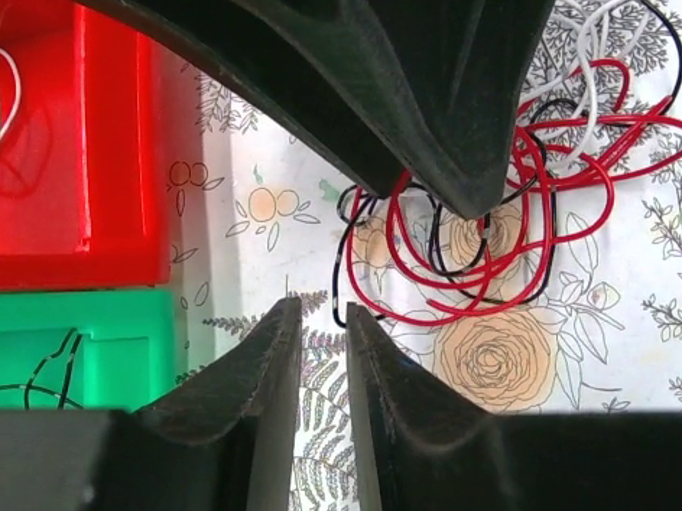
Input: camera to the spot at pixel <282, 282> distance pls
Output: About 20.9 cm.
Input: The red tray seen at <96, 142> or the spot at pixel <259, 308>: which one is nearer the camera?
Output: It's the red tray seen at <96, 142>.
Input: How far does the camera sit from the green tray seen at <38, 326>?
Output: 16.2 cm, roughly.
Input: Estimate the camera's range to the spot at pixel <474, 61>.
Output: Estimated at 10.5 cm.
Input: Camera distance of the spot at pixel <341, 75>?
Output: The depth is 8.5 cm.
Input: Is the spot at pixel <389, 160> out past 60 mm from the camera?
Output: yes
